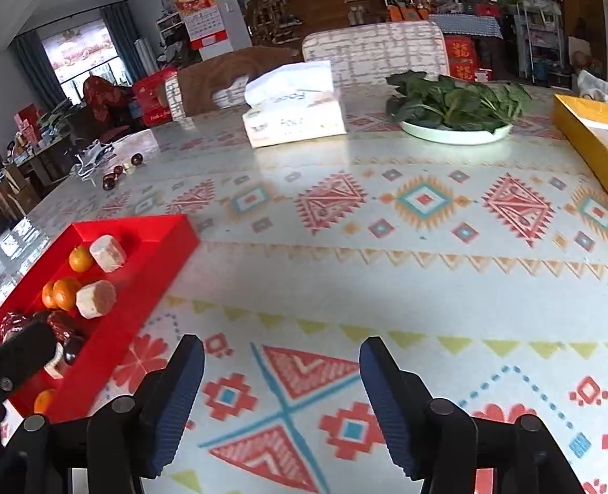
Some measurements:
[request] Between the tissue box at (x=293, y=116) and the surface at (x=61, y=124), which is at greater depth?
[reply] The surface at (x=61, y=124)
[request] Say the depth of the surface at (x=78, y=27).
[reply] 4.01 metres
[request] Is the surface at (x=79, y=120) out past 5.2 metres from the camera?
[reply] No
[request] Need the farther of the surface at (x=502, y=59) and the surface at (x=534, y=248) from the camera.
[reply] The surface at (x=502, y=59)
